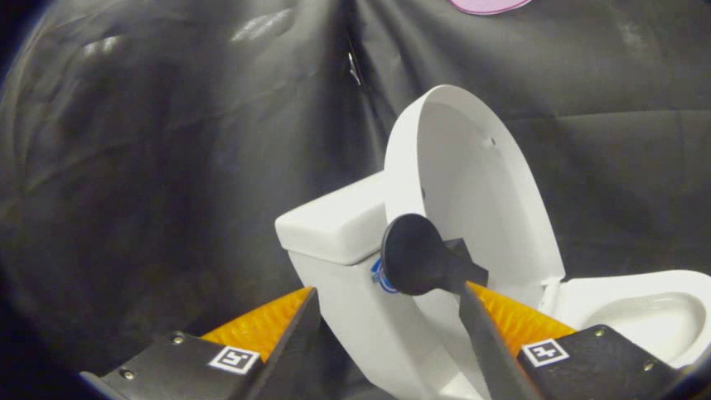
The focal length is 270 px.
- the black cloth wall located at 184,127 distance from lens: 18 inches
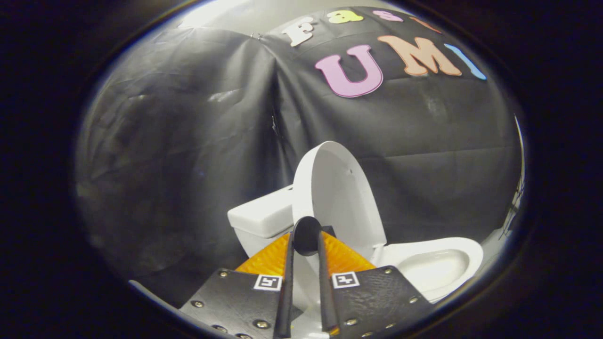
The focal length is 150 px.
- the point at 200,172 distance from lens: 17 inches
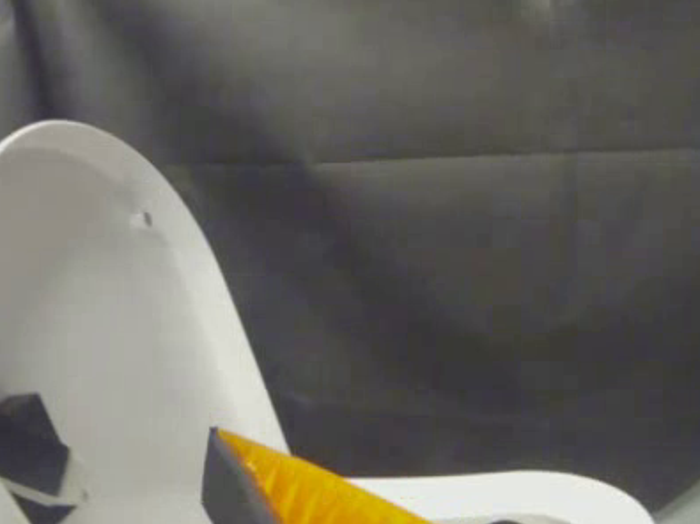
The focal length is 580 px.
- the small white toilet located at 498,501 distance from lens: 19 inches
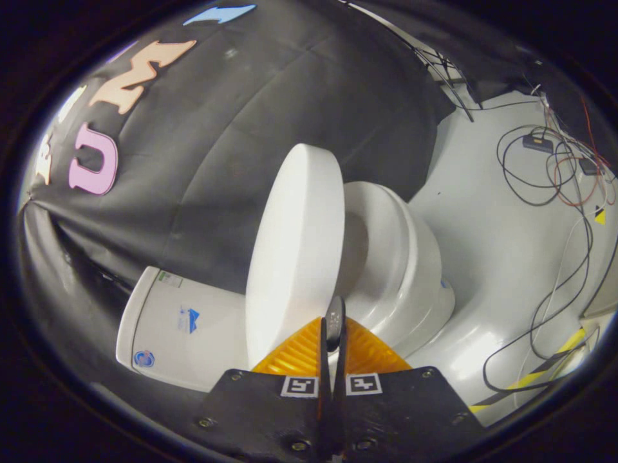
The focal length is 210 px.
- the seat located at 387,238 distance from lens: 9 inches
